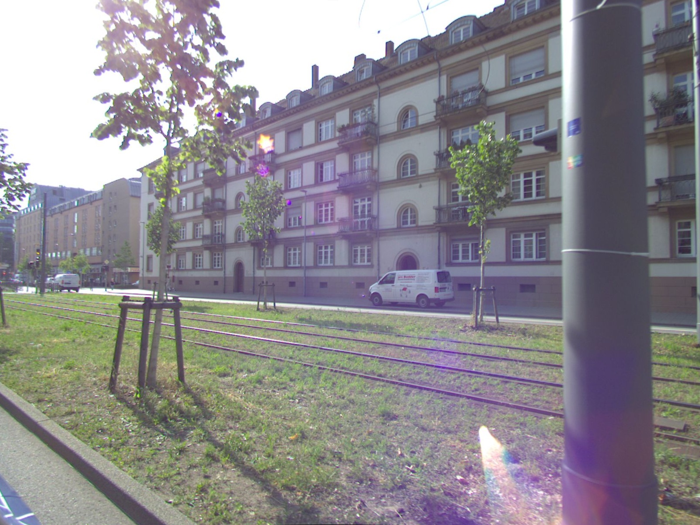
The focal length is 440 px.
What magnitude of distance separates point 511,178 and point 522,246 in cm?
1208

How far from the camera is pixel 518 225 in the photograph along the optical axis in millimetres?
23758

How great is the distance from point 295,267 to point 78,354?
25.9 metres

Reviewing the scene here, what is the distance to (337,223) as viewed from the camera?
3244 cm

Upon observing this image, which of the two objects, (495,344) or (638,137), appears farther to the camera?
(495,344)

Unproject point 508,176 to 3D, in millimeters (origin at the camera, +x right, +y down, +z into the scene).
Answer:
(4564, -2417, 12743)

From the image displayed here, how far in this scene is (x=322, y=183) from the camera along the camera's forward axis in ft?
111

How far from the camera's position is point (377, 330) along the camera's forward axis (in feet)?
48.9

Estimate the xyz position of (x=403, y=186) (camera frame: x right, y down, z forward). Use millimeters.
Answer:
(3499, -4850, 28612)

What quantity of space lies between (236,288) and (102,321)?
22020 millimetres

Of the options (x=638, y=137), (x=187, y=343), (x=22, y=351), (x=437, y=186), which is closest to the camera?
(x=638, y=137)

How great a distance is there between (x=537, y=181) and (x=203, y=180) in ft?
106

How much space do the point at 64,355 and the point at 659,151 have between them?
23.6m

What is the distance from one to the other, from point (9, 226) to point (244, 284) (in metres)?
28.1

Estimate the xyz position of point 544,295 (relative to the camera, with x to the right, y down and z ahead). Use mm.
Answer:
(9991, 1636, 22751)

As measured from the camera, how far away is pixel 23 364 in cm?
813

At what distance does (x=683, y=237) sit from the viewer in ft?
64.3

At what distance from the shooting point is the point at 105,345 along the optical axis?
1129 centimetres

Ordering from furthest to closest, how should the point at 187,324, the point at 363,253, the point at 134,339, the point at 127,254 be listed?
the point at 127,254 > the point at 363,253 > the point at 187,324 > the point at 134,339

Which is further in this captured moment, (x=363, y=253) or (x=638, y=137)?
(x=363, y=253)

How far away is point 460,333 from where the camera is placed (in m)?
12.7

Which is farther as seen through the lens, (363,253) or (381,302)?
(363,253)

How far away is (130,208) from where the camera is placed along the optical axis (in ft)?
253
